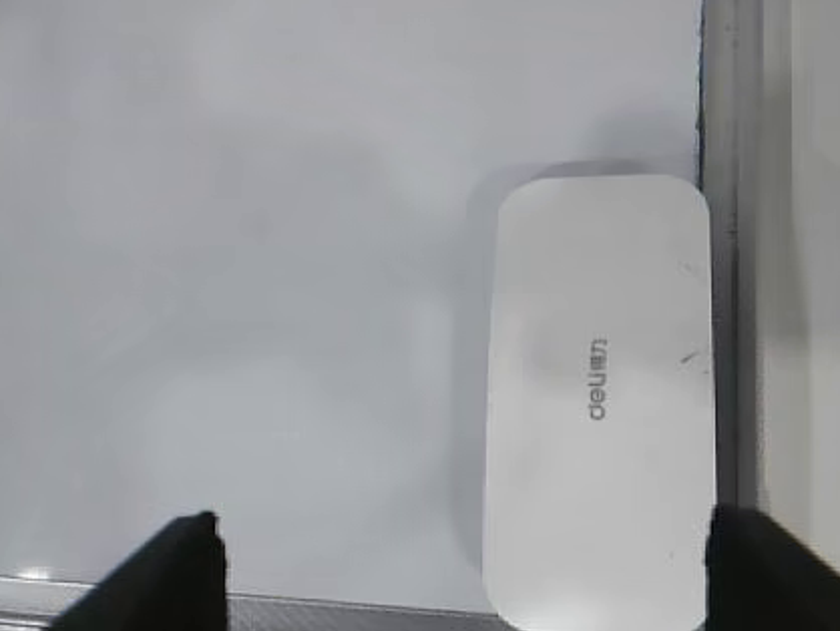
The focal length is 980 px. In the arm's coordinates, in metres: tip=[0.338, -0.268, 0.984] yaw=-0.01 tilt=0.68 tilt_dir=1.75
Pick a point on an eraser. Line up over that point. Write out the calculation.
Eraser: at (605, 406)
Where the gripper would land: (532, 594)
Error right in the picture: about 0.022 m
Error up in the picture: about 0.048 m
Picture right, in the arm's axes = (cos(yaw), sin(yaw)) = (cos(-0.01), sin(-0.01)) = (1.000, -0.010)
Picture up, in the arm's axes = (-sin(yaw), cos(yaw)) = (0.010, 1.000)
Move = error right * picture right + error up * picture up = 0.022 * (1.000, -0.010) + 0.048 * (0.010, 1.000) = (0.022, 0.048) m
Target = tip + move = (0.338, -0.268) + (0.022, 0.048) = (0.360, -0.220) m
Length of the move = sqrt(0.022^2 + 0.048^2) = 0.053 m
Already lined up (within 0.02 m)? 0.053 >= 0.02, so no
